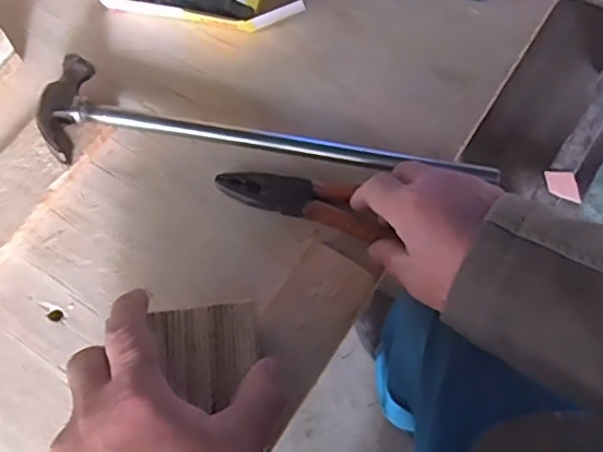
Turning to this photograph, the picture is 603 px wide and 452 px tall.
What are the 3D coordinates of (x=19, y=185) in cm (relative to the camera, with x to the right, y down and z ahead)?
(-22.4, -3.2, 48.7)

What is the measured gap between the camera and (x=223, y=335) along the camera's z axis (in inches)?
14.54

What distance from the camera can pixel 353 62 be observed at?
54.9 cm

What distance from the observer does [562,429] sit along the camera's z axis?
18.74 inches

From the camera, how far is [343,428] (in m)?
1.040

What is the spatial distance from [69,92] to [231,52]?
0.143m

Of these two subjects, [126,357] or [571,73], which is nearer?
[126,357]

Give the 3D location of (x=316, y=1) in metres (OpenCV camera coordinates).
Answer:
(0.014, -0.210, 0.573)

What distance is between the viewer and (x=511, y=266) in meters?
0.343

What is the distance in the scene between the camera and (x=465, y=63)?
54.9cm

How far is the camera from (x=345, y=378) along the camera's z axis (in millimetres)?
1074

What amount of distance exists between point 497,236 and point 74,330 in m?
0.305

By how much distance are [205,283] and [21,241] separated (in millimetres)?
149

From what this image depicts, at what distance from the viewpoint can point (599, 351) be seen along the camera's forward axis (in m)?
0.323

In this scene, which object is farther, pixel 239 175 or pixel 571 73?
pixel 571 73

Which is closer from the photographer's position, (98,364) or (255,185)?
(98,364)

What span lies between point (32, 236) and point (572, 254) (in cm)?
38.8

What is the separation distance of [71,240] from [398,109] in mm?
291

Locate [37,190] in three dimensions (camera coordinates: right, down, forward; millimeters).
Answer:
(-209, -28, 486)

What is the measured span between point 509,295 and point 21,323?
1.131 ft

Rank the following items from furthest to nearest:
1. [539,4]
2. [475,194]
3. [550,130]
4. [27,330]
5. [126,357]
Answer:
1. [550,130]
2. [539,4]
3. [27,330]
4. [475,194]
5. [126,357]

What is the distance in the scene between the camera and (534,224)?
1.169ft

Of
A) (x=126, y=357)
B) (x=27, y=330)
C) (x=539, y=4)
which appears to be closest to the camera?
(x=126, y=357)
